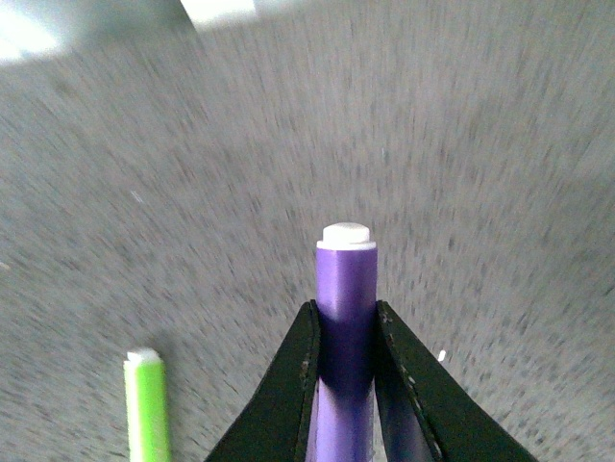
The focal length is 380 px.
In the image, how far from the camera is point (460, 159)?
7.05 inches

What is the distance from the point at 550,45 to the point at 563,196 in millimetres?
76

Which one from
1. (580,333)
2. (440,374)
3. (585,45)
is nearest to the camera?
(440,374)

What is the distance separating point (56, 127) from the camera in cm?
21.2

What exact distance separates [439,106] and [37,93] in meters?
0.223

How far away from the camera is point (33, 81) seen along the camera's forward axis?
0.221 metres

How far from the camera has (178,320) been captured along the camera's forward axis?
0.181 metres

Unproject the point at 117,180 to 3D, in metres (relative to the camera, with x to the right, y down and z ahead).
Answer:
(-0.100, -0.029, 0.200)

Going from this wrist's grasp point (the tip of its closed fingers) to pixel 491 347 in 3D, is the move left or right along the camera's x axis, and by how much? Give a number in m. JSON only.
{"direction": "right", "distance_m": 0.069}

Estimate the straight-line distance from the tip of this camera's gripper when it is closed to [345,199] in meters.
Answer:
0.090

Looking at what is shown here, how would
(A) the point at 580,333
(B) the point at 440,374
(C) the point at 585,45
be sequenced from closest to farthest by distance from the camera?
(B) the point at 440,374, (A) the point at 580,333, (C) the point at 585,45

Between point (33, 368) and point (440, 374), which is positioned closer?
point (440, 374)

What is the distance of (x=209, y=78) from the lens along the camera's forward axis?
0.673 ft

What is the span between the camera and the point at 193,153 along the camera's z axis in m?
0.197

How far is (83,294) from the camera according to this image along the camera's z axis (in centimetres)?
19.0

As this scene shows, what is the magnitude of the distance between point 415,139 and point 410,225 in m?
0.043

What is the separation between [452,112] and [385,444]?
15.4cm

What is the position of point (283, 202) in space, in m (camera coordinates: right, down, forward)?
(-0.011, -0.016, 0.186)

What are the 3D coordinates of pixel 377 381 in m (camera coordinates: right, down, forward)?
(0.017, 0.034, 0.091)

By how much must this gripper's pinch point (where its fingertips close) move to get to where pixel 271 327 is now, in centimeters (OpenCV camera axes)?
(-2.5, 2.0, 7.3)

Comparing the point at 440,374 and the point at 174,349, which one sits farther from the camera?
the point at 174,349

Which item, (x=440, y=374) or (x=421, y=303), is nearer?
(x=440, y=374)

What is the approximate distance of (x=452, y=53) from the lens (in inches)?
7.48

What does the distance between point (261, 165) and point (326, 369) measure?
125 mm

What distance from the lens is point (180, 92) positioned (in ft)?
0.675

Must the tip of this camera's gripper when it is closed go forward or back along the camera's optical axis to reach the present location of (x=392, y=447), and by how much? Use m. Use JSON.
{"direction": "back", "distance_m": 0.018}
